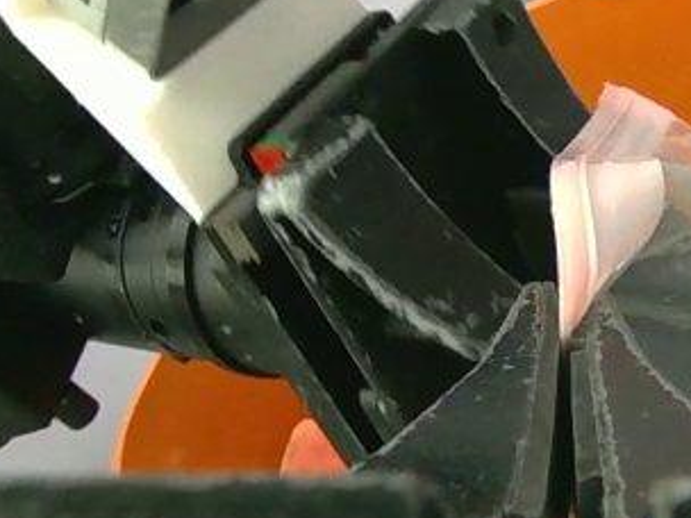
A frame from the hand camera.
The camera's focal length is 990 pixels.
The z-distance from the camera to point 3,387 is 269 millimeters.
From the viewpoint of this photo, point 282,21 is 193 millimeters away.
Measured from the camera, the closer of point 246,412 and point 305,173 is point 305,173.
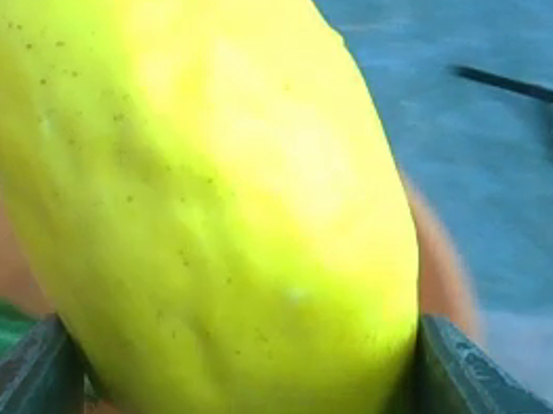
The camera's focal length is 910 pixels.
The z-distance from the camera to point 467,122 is 665 millimeters.
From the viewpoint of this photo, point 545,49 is 770 millimeters away.
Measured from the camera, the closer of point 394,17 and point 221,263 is point 221,263.
